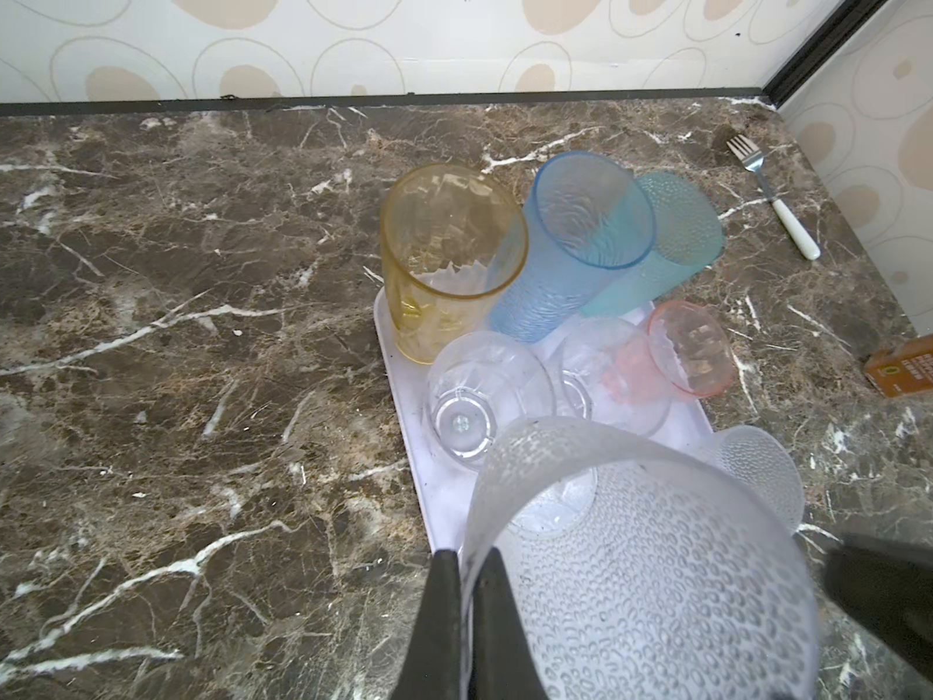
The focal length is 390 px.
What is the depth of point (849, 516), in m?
0.37
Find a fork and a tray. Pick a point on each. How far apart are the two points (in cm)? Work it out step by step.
Fork: pixel (746, 151), depth ≈ 50.9 cm
Tray: pixel (443, 479), depth ≈ 30.5 cm
Offset in the image plane ≈ 50.9 cm
Depth offset = 50.9 - 30.5 = 20.4 cm
Straight-line distance = √(offset in the image plane² + depth offset²) = √(50.9² + 20.4²) = 54.8 cm
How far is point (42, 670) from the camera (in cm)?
22.7
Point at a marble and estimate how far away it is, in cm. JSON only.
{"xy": [167, 535], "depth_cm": 26.0}
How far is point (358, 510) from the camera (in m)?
0.29
